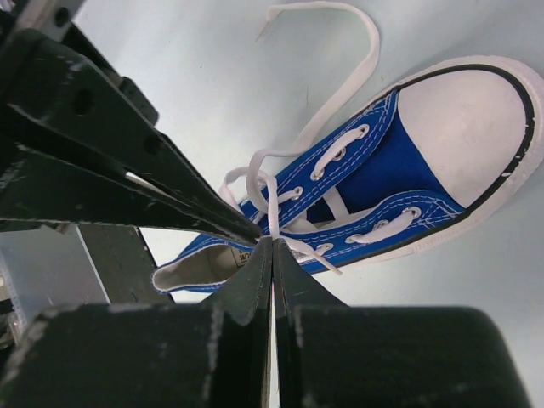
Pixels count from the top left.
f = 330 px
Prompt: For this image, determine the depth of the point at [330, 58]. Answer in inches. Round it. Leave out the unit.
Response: 9

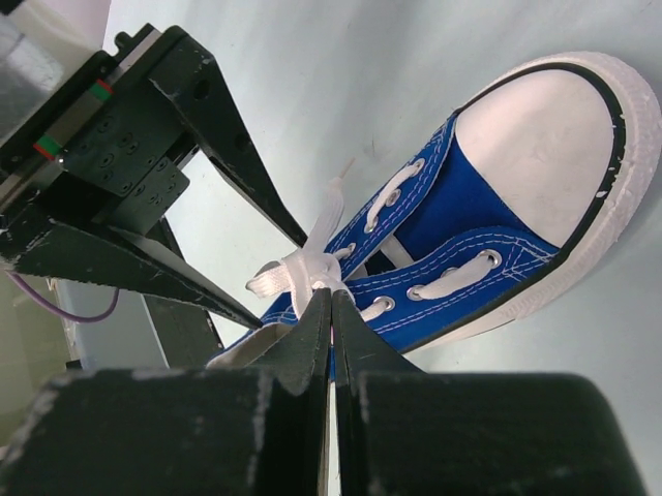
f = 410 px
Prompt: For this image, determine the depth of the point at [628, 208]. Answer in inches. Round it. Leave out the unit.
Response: 6

